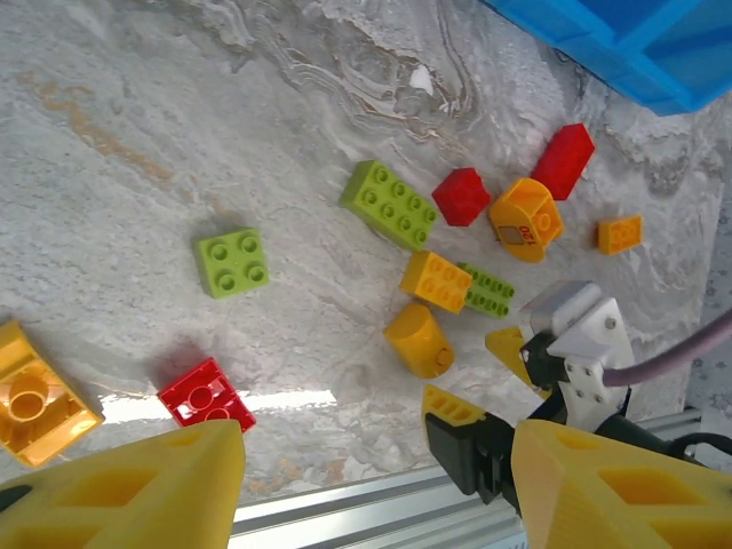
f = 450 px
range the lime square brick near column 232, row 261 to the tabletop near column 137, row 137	8 cm
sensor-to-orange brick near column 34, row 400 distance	19 cm
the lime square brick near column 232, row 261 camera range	23 cm
